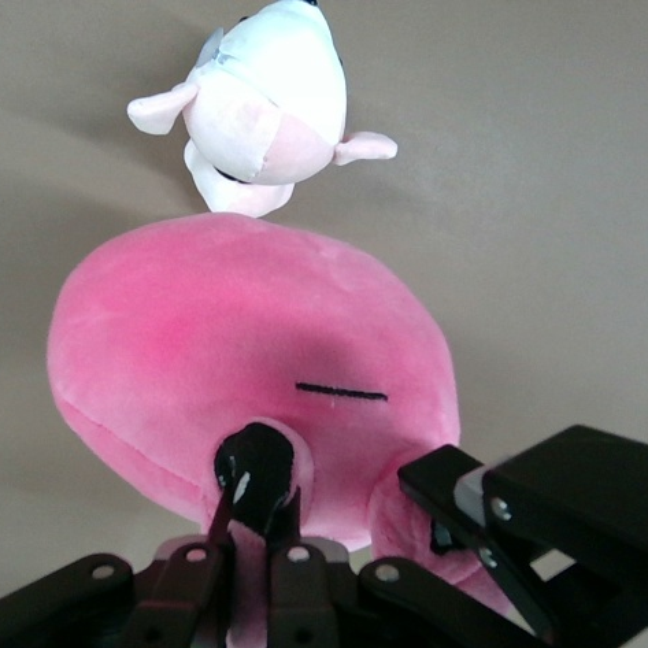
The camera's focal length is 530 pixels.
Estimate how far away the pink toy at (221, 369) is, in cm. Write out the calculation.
Real span ~ 14.6 cm
Opposite edges: (52, 323), (457, 434)
Span in the image = sqrt((457 - 52)**2 + (434 - 323)**2) = 420 px
Distance = focal length * real span / span in the image = 530 * 14.6 / 420 = 18.4 cm
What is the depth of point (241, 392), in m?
0.168
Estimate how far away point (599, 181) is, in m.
0.537
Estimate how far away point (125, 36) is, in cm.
41.9
